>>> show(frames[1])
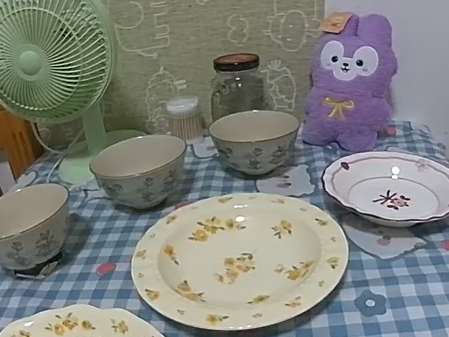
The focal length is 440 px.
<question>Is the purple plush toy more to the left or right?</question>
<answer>Right.</answer>
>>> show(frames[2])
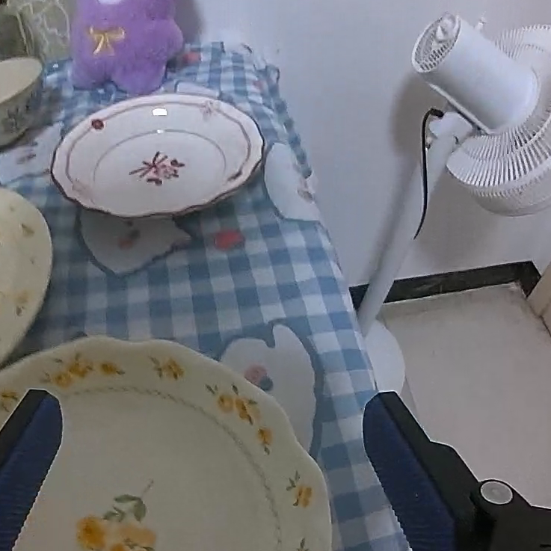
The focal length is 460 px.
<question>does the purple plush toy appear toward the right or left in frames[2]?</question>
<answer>Left.</answer>
